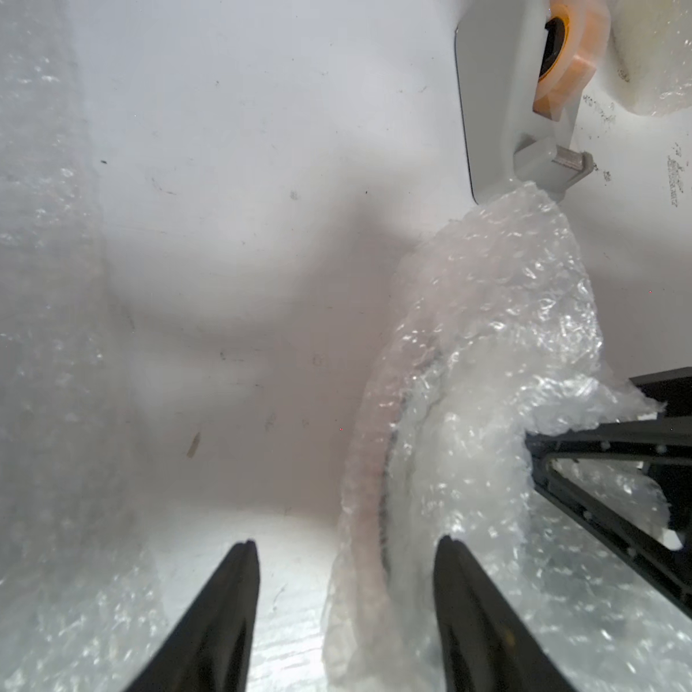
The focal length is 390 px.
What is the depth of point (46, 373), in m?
0.123
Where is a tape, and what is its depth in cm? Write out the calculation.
Pixel: (583, 39)
Endpoints: (544, 54), (598, 63)
Apparent size = √((598 - 544)² + (63 - 54)²) = 55 px
True size ≈ 2.6 cm
Distance = focal length · true size / apparent size = 390 · 2.6 / 55 = 18.4 cm
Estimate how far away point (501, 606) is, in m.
0.071
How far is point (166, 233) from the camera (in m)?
0.145
